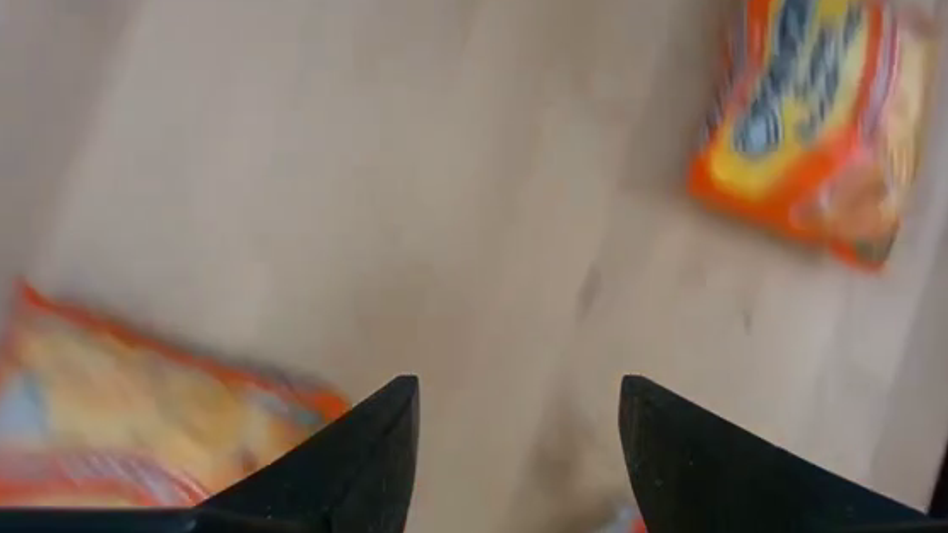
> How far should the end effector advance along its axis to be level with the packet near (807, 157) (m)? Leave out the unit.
0.166
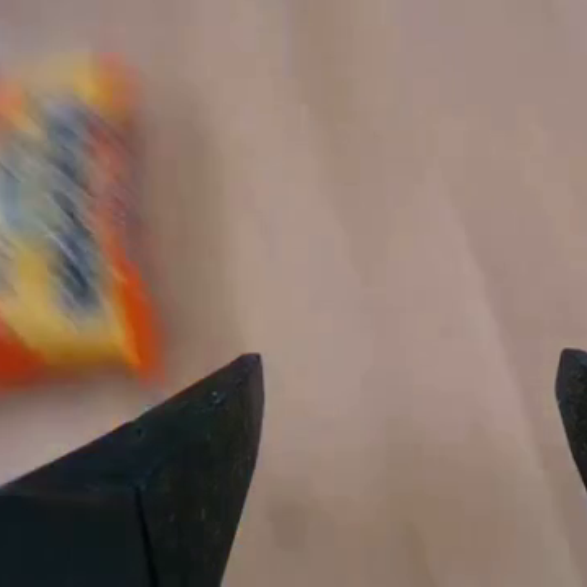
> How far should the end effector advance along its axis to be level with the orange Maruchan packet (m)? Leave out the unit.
0.060
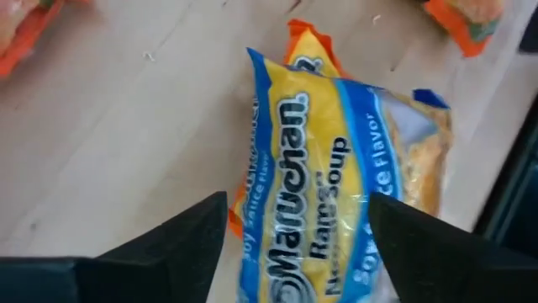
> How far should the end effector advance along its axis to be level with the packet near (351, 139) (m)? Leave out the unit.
0.014
